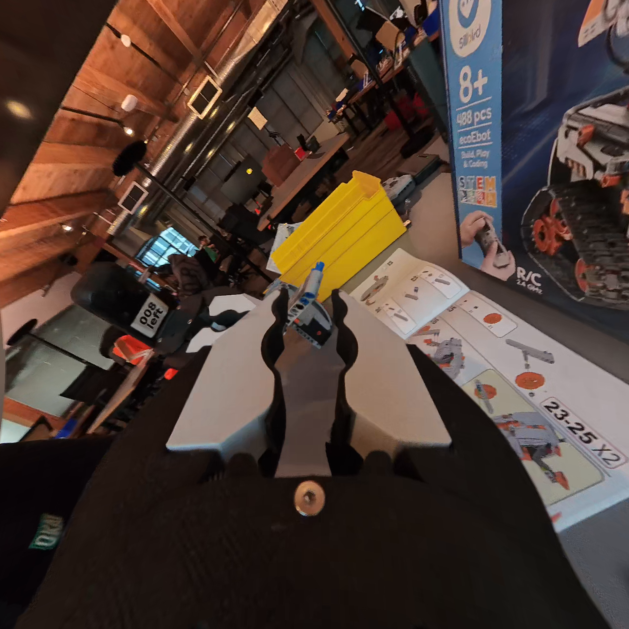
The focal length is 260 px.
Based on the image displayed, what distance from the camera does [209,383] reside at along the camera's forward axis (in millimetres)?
79

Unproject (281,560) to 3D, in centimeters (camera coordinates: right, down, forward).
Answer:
(-0.5, 4.0, 4.3)

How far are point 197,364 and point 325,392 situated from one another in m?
0.287

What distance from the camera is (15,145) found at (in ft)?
7.202

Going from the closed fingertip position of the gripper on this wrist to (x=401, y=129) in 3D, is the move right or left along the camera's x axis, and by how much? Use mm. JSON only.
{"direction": "right", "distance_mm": 1255}

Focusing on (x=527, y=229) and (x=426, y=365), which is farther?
(x=527, y=229)

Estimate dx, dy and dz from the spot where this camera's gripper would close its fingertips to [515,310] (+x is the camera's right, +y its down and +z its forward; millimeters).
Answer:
(181, 9, 83)

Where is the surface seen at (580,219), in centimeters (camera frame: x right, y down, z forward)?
(15.5, -5.5, 15.3)

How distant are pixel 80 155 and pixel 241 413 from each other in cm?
619.1

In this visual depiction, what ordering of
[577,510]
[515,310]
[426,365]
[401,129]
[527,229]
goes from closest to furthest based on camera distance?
[426,365] → [577,510] → [527,229] → [515,310] → [401,129]

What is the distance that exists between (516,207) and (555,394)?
134mm

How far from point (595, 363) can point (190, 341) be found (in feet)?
1.043

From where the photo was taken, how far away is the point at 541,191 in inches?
6.69

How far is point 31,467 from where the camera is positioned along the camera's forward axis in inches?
12.35

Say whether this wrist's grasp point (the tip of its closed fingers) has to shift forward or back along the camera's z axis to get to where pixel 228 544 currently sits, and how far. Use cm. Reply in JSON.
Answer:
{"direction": "back", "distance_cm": 10.9}

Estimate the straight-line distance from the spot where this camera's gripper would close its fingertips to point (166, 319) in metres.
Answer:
0.211

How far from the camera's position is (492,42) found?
0.164 m

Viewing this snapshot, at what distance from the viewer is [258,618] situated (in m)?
0.038

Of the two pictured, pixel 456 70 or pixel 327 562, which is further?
pixel 456 70

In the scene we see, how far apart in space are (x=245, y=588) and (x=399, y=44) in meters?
3.857

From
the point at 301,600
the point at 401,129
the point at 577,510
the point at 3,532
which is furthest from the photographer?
the point at 401,129

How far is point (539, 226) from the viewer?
0.591 ft

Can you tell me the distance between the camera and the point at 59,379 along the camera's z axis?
4.567 metres

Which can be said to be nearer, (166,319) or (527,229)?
(527,229)

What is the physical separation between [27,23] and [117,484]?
3.388 metres

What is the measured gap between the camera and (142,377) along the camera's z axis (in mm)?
2407

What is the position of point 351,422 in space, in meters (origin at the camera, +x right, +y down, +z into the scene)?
(0.010, 0.029, 0.071)
